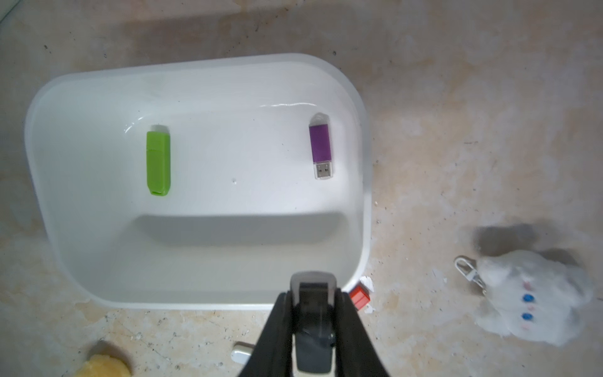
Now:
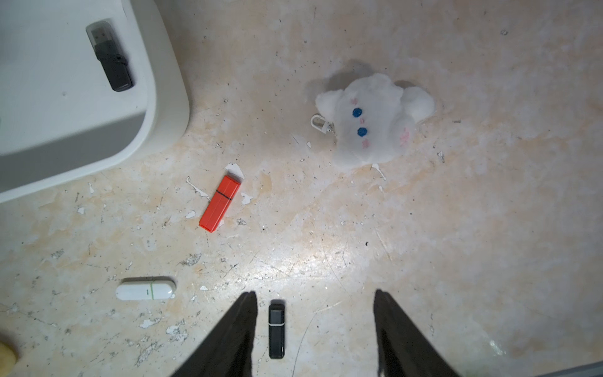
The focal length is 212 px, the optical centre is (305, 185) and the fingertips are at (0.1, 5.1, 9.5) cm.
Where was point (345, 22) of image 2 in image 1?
[521, 182]
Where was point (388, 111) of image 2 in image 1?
[563, 311]
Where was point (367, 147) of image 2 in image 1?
[526, 330]
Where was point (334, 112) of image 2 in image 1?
[500, 284]
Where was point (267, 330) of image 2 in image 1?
out of view
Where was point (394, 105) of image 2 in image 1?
[570, 305]
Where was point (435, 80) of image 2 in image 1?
[593, 257]
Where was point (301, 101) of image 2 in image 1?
[451, 241]
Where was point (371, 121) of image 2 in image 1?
[541, 313]
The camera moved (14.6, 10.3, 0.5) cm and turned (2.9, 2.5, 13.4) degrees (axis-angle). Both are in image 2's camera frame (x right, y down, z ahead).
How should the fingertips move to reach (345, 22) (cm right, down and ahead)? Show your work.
In image 1: (521, 182)
Lens distortion: small
Without the rotation = (521, 182) rotated by (-2.9, -2.5, -13.4) degrees = (497, 146)
Shift in x = 497 − 345 = 152 px
Pixels from centre = 497 − 305 = 192 px
Depth = (focal length × move right − pixels from centre × move ahead) ÷ shift = (212 × 14.6 − 192 × 0.5) ÷ 152 = (3095.2 − 96) ÷ 152 = 2999.2 ÷ 152 = 19.7 cm
Right of the camera ≈ 3.7 cm
Down from the camera ≈ -14.2 cm
From the fingertips = (right, down, depth) − fingertips = (3.7, -14.2, 19.7) − (0.1, 5.1, 9.5) = (3.6, -19.3, 10.2) cm
Would closing now pinch that exact spot? no
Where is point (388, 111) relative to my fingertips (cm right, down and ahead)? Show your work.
In image 1: (563, 311)
Lens distortion: small
Without the rotation = (563, 311) rotated by (-2.9, -2.5, -13.4) degrees = (569, 257)
Shift in x = 569 − 388 = 181 px
Pixels from centre = 569 − 305 = 264 px
Depth = (focal length × move right − pixels from centre × move ahead) ÷ shift = (212 × 14.6 − 264 × 0.5) ÷ 181 = (3095.2 − 132) ÷ 181 = 2963.2 ÷ 181 = 16.4 cm
Right of the camera ≈ 6.4 cm
Down from the camera ≈ -5.3 cm
From the fingertips = (right, down, depth) − fingertips = (6.4, -5.3, 16.4) − (0.1, 5.1, 9.5) = (6.3, -10.4, 6.9) cm
Would closing now pinch that exact spot? no
